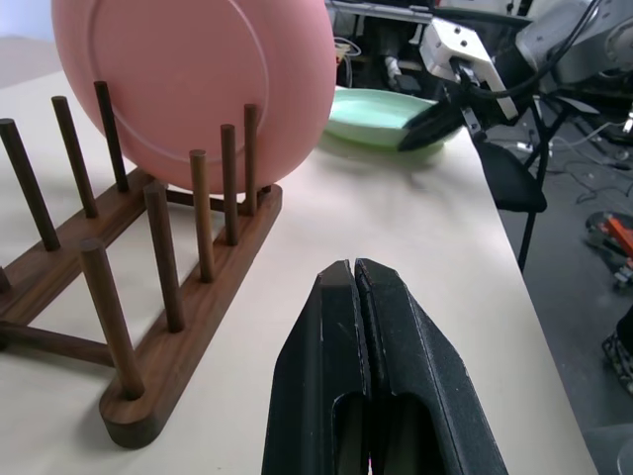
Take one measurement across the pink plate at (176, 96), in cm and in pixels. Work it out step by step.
Physical size ≈ 17.8 cm
Opposite edges: (77, 96), (332, 96)
Apparent size = 332 - 77 = 255 px
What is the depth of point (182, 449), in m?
0.166
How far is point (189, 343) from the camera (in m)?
0.192
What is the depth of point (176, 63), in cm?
24.2
